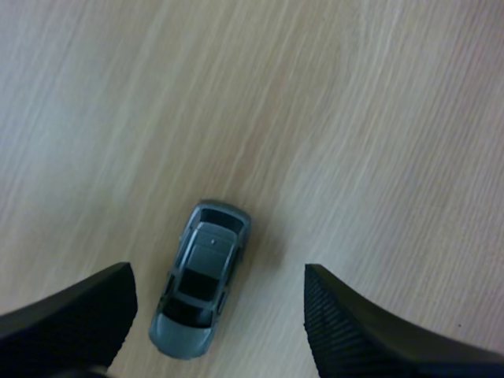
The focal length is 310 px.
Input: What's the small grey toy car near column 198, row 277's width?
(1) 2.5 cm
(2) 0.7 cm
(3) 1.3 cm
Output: (1)
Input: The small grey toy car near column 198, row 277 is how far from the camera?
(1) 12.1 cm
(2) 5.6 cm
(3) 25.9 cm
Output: (1)
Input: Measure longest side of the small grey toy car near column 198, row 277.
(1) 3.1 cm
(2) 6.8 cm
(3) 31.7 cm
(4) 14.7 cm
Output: (2)
